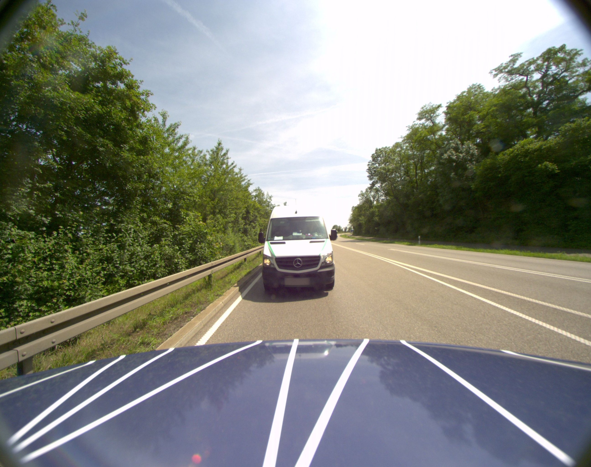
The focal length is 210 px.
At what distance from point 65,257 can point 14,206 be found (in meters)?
1.24

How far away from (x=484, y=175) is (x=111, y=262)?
87.9 feet

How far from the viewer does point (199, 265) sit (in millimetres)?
9137

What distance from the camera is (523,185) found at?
17.8 metres

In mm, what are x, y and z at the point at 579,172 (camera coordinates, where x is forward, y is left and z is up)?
(14872, -20253, 4490)

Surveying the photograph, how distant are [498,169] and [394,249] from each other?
1206cm

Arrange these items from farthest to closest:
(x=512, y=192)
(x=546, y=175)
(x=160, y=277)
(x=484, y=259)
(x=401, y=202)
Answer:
1. (x=401, y=202)
2. (x=512, y=192)
3. (x=546, y=175)
4. (x=484, y=259)
5. (x=160, y=277)

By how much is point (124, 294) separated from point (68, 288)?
71.0 inches

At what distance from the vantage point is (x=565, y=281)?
20.6 ft

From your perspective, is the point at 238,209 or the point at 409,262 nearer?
the point at 409,262

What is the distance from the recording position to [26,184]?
4320 millimetres

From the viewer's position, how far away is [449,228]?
28350 millimetres

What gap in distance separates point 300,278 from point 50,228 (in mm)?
5599

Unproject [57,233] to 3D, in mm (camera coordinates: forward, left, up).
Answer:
(4425, 5098, 52)

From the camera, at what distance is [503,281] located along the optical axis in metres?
6.53

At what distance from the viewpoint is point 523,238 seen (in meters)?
18.4

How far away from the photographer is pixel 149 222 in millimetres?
8616

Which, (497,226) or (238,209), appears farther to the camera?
(497,226)

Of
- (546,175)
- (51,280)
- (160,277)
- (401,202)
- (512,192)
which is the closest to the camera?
(51,280)

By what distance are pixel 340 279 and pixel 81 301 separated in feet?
22.5

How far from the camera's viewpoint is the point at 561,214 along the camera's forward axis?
53.3 feet

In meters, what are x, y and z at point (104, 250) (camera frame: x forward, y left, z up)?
(5.28, 4.90, -0.37)

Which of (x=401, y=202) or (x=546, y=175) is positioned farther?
(x=401, y=202)
